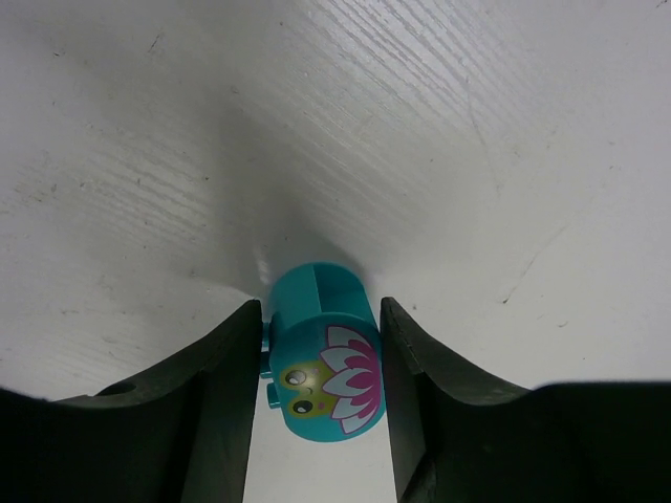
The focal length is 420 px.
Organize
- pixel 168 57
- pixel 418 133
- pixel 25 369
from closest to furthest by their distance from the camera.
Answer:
pixel 168 57
pixel 418 133
pixel 25 369

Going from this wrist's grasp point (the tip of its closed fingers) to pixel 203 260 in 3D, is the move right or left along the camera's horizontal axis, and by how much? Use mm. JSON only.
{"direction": "left", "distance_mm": 42}

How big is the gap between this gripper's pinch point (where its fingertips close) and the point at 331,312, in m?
0.02

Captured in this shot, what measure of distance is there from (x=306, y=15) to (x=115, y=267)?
0.10 meters

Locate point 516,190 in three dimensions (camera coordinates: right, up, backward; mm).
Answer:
(65, 24, -151)

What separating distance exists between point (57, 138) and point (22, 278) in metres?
0.05

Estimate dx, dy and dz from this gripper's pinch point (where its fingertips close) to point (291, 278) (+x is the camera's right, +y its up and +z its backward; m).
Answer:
(-0.011, 0.011, -0.002)

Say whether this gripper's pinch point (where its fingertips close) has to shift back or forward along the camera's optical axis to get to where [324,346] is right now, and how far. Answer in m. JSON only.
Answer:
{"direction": "back", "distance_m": 0.019}

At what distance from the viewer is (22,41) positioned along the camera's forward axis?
106 millimetres

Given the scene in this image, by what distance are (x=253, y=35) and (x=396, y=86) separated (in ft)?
0.14

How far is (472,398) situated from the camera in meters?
0.06

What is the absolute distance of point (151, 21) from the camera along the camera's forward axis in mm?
108

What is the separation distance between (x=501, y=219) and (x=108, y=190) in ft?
0.45

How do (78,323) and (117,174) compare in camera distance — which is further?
(78,323)

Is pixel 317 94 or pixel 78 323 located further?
pixel 78 323

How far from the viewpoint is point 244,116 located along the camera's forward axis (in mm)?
124

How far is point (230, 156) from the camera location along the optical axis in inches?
5.08

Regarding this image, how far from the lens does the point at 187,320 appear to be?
158mm

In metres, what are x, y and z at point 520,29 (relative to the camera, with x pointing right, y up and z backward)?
(0.055, 0.068, -0.123)

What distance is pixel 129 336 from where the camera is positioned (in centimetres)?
15.8

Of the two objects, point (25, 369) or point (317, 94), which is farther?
point (25, 369)

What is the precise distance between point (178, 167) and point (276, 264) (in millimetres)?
47

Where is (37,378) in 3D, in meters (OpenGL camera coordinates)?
(-0.118, -0.049, -0.161)

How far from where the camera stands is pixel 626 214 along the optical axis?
16.5 cm

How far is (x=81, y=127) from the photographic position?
11.8 centimetres

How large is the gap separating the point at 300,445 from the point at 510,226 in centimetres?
14.5

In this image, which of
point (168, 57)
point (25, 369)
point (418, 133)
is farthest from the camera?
point (25, 369)
